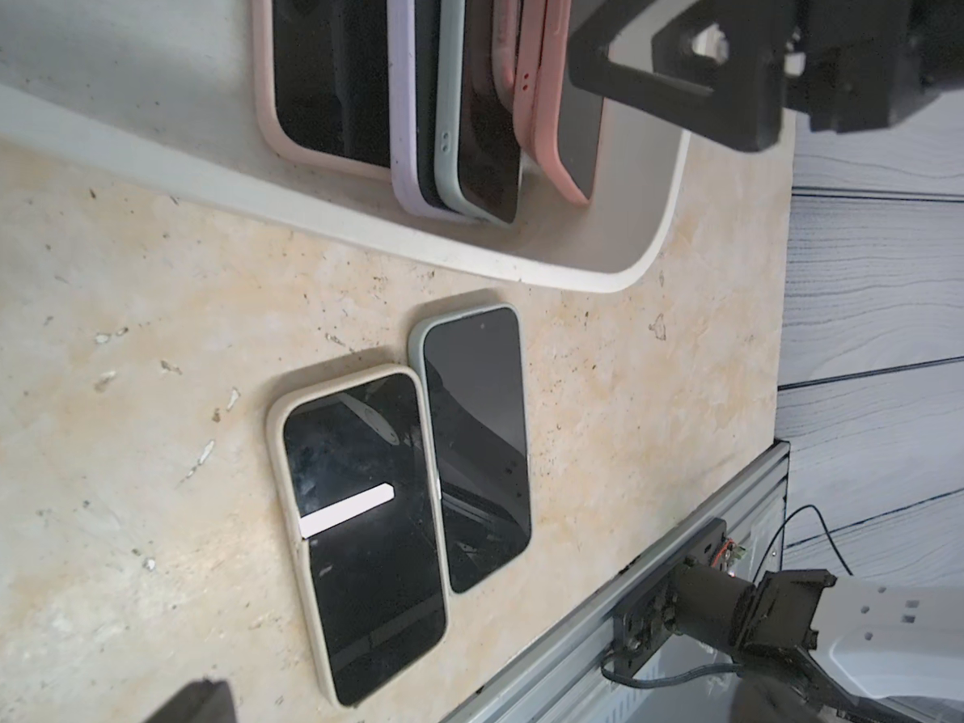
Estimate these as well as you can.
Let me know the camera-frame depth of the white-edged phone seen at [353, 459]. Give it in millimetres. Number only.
242
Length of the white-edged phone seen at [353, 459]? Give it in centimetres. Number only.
14.6
